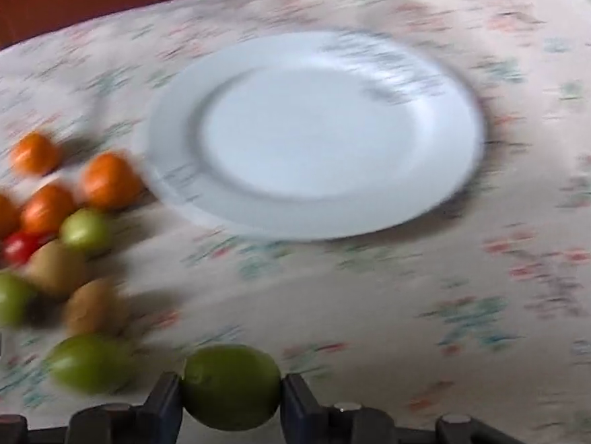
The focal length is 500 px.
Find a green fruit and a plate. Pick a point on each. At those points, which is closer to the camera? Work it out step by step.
Green fruit: at (233, 387), depth: about 13.5 cm
Plate: at (337, 138), depth: about 28.4 cm
Depths: 13.5 < 28.4
Closer to the camera: green fruit
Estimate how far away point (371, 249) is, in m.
0.23
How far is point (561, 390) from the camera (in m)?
0.17
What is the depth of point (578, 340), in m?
0.18
